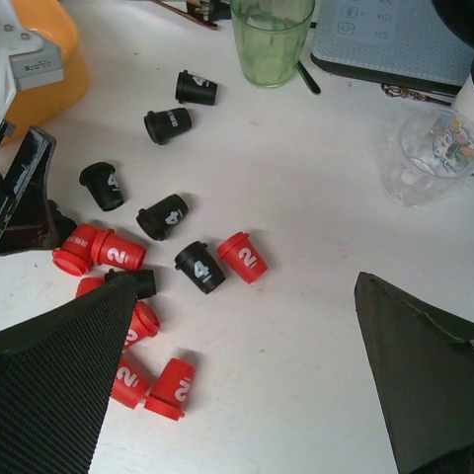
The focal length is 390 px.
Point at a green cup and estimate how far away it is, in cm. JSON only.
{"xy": [272, 40], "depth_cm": 37.0}
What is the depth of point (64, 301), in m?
0.362
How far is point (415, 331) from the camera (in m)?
0.096
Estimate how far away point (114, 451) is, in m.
0.318
